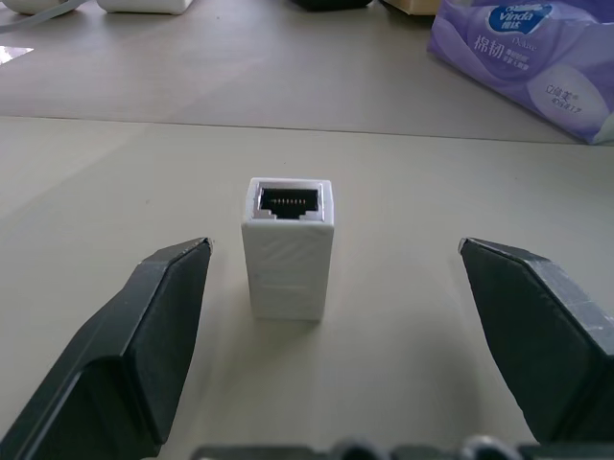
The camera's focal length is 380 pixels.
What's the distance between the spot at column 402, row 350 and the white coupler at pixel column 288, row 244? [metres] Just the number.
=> 0.042
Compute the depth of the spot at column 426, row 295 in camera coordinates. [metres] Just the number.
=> 0.111
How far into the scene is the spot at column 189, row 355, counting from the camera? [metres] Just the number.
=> 0.085
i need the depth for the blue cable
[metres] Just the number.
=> no blue cable visible
